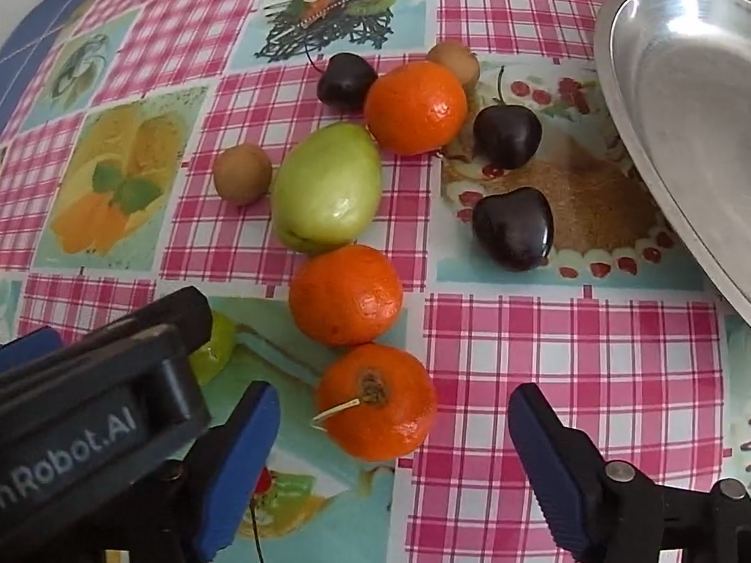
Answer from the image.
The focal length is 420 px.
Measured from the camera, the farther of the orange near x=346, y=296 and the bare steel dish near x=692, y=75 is the bare steel dish.
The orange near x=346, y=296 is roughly 0.037 meters across.
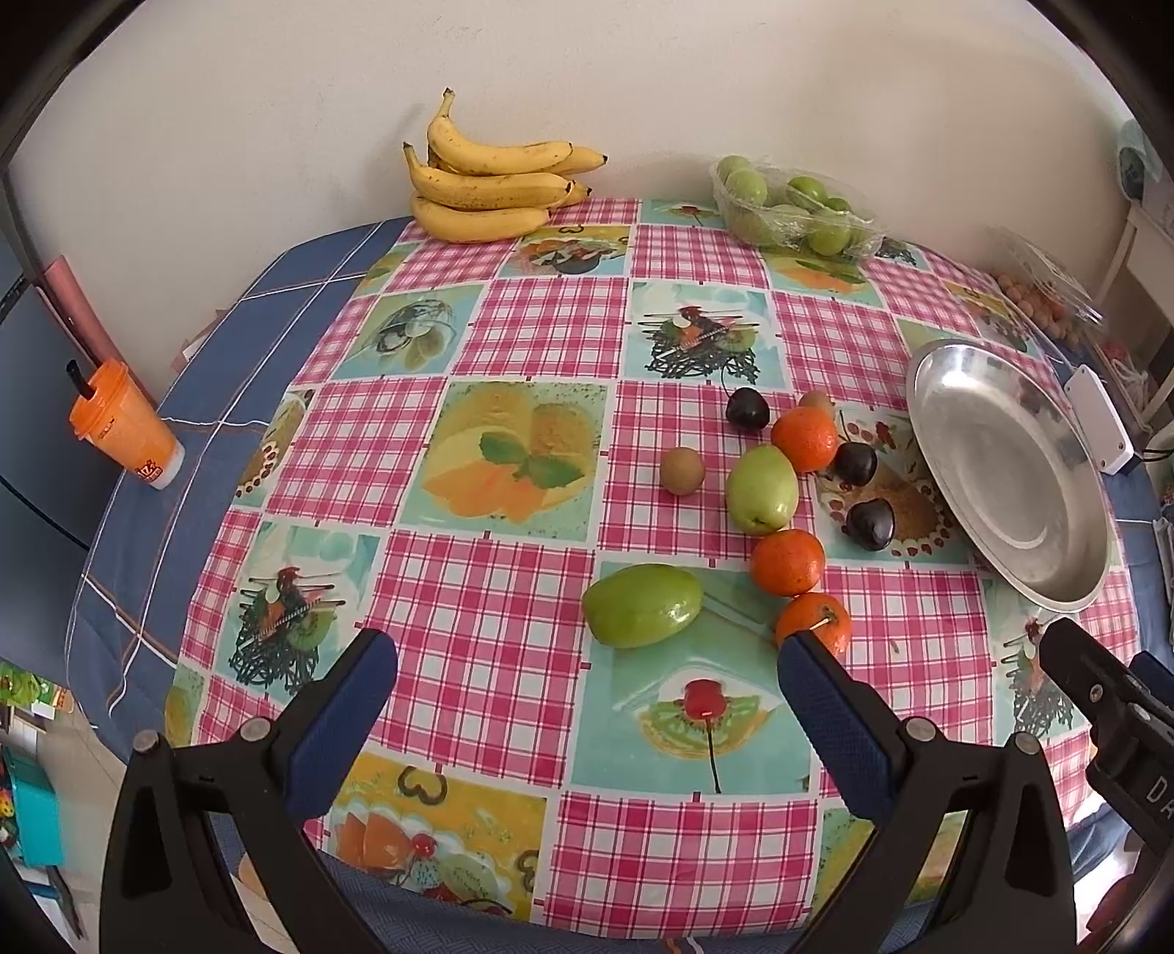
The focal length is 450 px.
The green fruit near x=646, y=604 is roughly 0.037 meters across.
